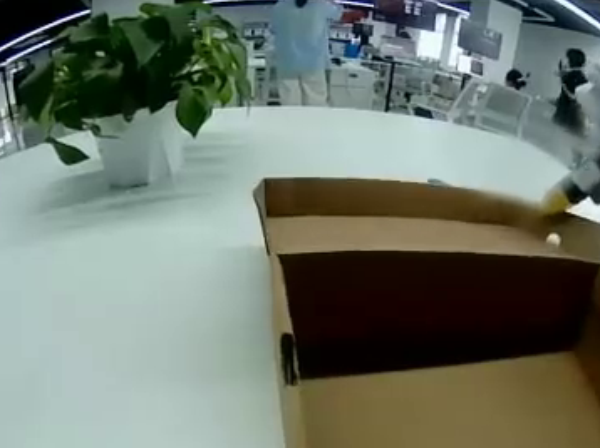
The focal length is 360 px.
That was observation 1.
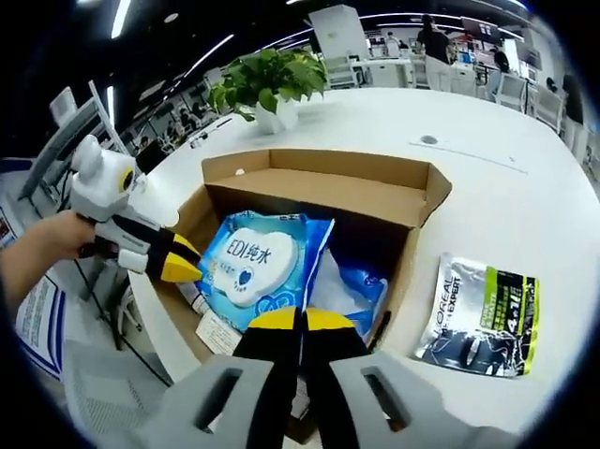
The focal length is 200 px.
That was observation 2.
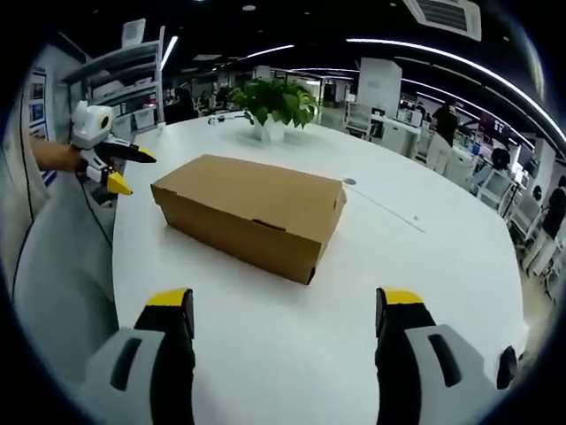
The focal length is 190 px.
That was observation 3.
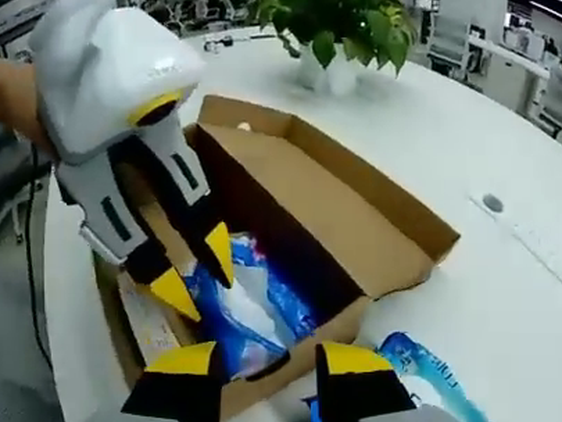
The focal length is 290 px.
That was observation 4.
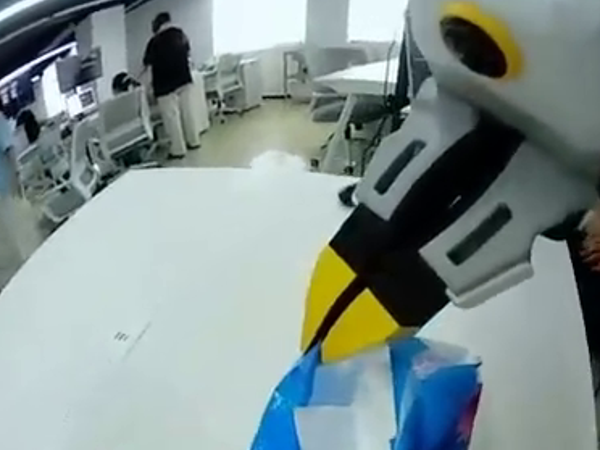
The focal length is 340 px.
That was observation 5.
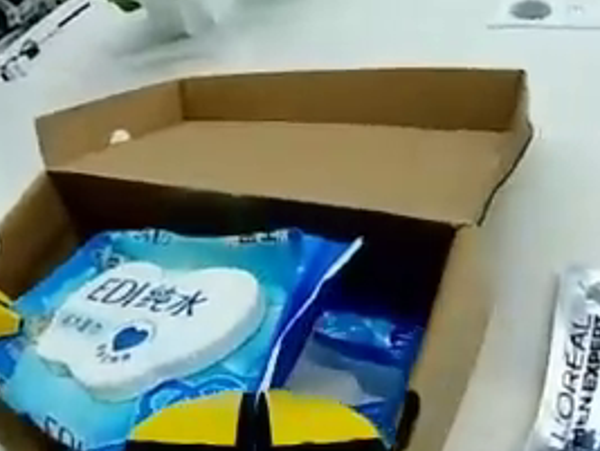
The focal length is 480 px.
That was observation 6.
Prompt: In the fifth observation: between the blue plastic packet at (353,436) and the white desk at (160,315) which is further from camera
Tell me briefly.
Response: The white desk, by depth.

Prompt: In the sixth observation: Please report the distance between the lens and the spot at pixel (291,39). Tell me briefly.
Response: Depth: 19.8 inches.

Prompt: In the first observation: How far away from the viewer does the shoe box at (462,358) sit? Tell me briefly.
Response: It's 9.3 inches away.

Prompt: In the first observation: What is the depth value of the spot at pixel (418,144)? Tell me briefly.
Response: 30.6 inches, roughly.

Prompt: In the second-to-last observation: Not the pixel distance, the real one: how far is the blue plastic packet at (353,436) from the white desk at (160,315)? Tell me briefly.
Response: approx 15.5 inches

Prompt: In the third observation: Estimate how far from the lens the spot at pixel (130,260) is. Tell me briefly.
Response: The camera is 9.3 inches from the spot at pixel (130,260).

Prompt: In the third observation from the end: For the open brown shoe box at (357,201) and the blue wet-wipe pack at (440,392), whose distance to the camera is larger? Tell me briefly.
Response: It's the open brown shoe box.

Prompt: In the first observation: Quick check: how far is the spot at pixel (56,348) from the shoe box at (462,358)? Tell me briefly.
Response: Looks like 13.5 inches.

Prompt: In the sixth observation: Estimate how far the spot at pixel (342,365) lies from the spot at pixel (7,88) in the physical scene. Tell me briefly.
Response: It's about 42.4 inches.

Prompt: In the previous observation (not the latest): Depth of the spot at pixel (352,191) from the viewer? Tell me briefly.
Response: Roughly 24.0 inches from the viewpoint.

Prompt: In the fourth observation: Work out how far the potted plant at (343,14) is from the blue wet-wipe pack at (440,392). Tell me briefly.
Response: Close to 24.0 inches.

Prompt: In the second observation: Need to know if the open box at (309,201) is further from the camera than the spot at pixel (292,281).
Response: Yep

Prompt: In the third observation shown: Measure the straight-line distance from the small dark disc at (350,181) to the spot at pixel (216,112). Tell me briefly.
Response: Approximately 221.4 inches.

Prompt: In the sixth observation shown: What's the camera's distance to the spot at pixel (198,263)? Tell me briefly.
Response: Depth: 7.7 inches.

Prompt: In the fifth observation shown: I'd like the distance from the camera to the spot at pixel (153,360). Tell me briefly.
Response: Maybe 14.8 inches.

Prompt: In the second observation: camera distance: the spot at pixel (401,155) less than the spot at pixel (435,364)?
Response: Nope

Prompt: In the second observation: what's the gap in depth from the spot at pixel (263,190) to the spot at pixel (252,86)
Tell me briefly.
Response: Around 8.7 inches, I think.

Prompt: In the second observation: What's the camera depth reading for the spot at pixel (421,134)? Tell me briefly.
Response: About 14.1 inches from the camera.

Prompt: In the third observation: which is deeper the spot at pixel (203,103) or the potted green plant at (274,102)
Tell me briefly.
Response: Looks like the spot at pixel (203,103).

